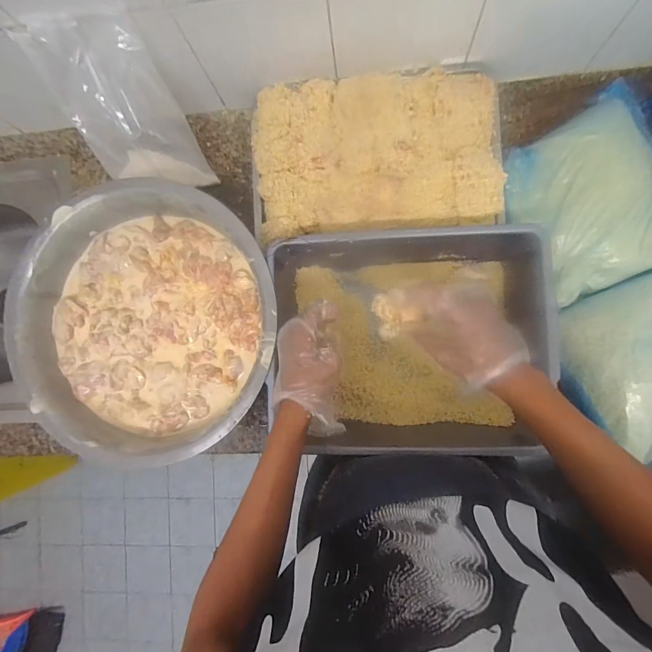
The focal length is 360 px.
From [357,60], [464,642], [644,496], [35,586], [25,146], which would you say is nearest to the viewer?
[464,642]

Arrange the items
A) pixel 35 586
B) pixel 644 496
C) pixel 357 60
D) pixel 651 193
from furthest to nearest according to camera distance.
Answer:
pixel 35 586
pixel 357 60
pixel 651 193
pixel 644 496

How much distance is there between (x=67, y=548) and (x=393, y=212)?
1837 mm

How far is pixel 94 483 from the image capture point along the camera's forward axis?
1.52 m

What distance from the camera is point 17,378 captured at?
55.2 centimetres

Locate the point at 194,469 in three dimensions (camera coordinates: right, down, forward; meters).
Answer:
(-0.544, 0.599, 1.491)

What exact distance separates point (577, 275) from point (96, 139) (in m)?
0.76

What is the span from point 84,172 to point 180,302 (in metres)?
0.34

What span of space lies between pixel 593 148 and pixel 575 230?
11.3 centimetres

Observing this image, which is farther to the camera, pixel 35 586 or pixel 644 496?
pixel 35 586

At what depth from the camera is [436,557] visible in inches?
10.78

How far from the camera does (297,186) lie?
0.57m

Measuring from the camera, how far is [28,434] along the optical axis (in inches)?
26.51

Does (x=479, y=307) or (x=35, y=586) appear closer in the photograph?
(x=479, y=307)

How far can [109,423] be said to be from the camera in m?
0.57

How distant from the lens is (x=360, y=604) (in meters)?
0.25

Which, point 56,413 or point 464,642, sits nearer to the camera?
point 464,642

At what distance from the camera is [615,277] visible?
0.53m

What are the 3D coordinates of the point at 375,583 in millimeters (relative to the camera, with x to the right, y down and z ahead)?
(37, 191, 259)

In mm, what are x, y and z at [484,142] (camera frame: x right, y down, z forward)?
(243, -278, 564)

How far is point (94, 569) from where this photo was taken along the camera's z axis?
1.51 m

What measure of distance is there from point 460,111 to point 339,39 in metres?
0.21

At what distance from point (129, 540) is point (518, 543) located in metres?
1.73
